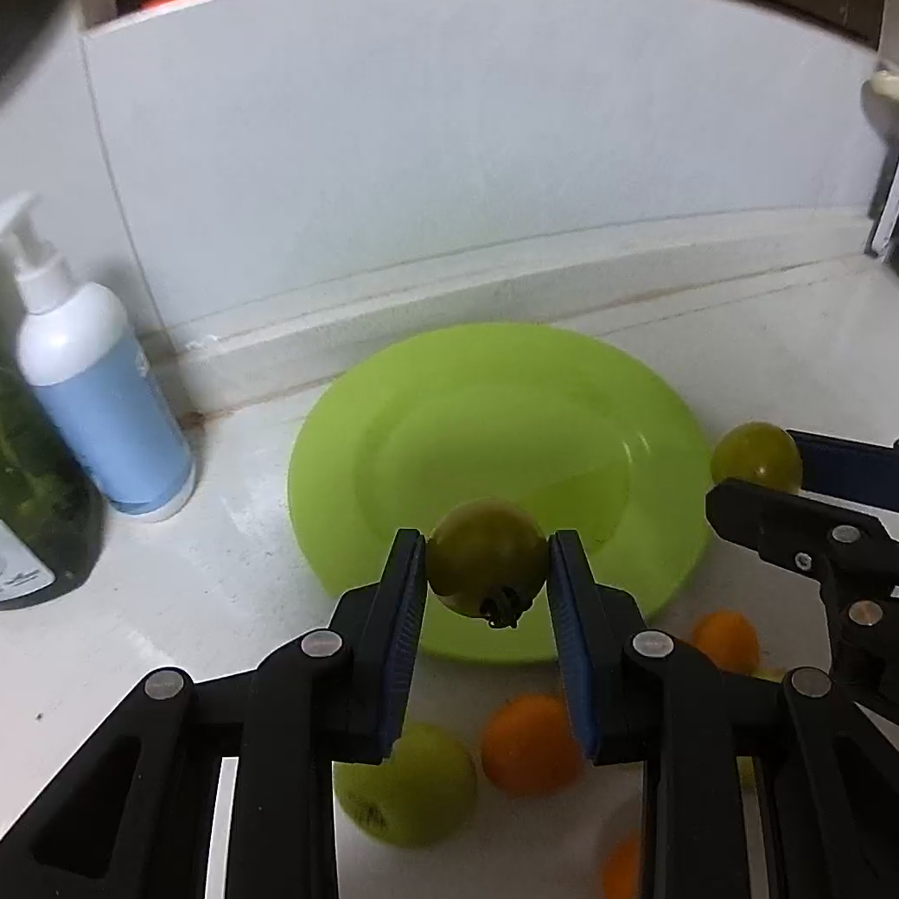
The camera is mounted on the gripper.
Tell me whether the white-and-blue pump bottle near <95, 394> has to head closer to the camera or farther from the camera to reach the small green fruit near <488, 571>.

closer

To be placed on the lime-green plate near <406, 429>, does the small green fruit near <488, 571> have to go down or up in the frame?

up

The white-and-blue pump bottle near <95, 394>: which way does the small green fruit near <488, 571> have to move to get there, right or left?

left

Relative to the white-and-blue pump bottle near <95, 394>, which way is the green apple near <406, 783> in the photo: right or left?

right

